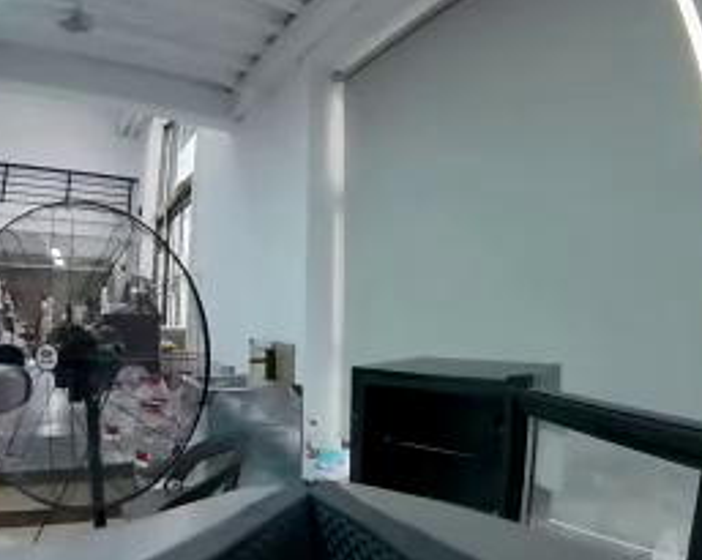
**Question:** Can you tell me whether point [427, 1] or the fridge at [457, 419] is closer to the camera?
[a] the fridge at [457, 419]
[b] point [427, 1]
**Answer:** a

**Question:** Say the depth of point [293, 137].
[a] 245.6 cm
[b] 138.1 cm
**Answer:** a

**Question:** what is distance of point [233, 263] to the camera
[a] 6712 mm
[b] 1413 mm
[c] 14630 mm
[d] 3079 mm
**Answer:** d

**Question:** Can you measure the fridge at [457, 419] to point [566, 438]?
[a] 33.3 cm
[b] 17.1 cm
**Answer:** a

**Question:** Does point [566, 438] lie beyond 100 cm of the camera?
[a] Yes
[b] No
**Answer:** b

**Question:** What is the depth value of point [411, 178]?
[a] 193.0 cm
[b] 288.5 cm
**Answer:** a

